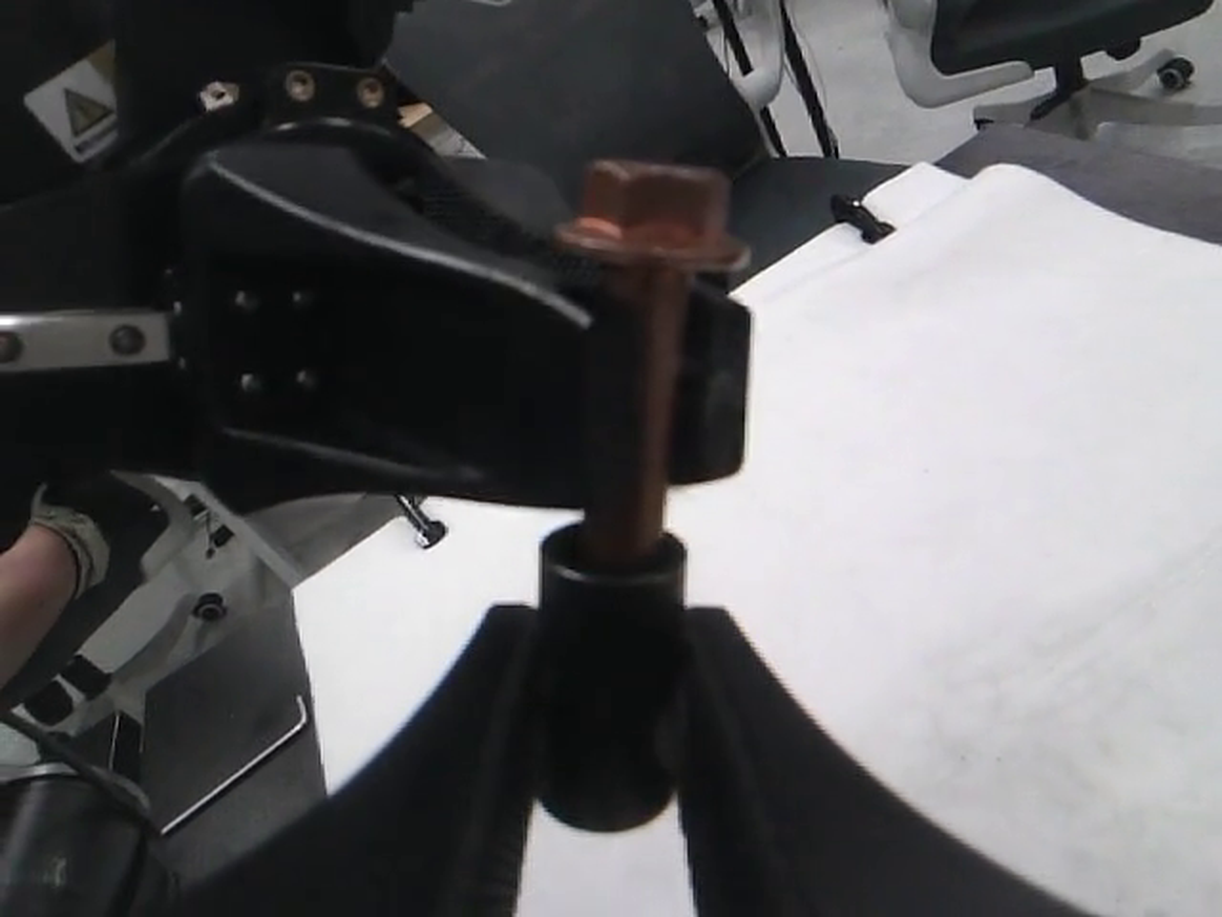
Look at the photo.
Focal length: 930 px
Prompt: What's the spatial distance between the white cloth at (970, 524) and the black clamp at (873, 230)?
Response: 30.1 centimeters.

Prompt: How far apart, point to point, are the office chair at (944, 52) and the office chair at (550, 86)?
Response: 69.7 centimeters.

